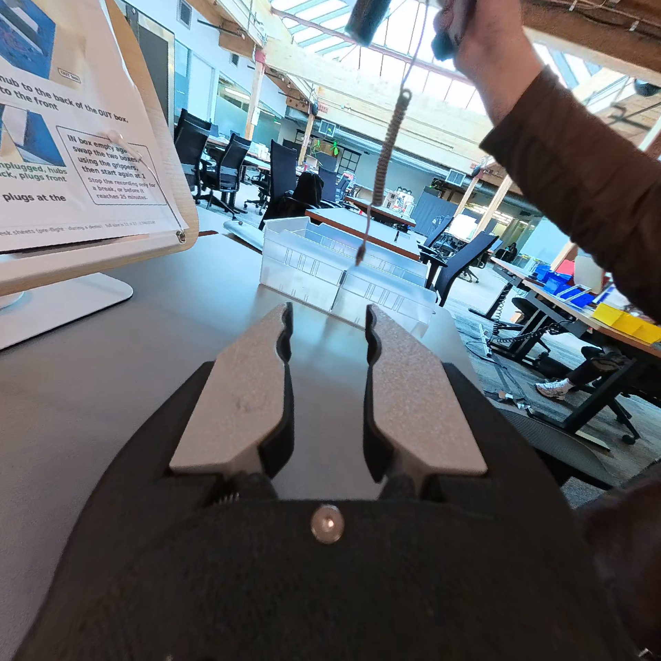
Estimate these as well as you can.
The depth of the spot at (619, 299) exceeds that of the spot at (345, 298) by 8ft.
